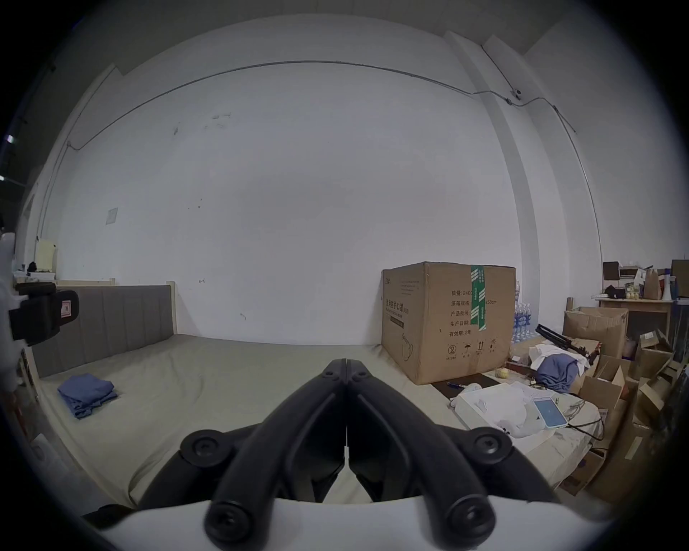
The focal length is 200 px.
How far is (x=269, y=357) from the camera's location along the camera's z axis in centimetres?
98.1

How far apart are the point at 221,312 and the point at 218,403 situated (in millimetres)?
869

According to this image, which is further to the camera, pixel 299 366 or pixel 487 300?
pixel 299 366

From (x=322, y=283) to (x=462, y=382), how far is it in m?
0.972

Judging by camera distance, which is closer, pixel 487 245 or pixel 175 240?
pixel 175 240

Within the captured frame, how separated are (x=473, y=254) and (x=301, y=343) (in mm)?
1463

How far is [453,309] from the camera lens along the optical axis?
73.9cm

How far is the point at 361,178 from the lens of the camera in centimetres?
135.4

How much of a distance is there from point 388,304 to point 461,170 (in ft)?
4.462

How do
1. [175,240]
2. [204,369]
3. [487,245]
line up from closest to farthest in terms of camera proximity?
[204,369], [175,240], [487,245]

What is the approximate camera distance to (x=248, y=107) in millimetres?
1285

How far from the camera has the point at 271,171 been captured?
4.249 feet

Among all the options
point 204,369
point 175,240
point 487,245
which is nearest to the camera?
point 204,369

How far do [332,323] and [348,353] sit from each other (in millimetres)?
249

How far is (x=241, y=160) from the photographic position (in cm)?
127.4

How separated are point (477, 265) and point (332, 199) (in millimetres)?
991

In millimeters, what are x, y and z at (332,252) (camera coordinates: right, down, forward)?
(-77, -156, 1321)

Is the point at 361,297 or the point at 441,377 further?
the point at 361,297

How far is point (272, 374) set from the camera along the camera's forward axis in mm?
784

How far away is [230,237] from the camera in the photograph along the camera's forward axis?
4.115 feet

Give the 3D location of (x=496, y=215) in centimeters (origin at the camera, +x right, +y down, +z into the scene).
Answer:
(138.3, -55.2, 147.7)

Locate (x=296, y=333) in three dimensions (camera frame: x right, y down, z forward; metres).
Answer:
(-0.314, 0.374, 1.280)

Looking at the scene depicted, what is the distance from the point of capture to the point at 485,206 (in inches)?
57.62
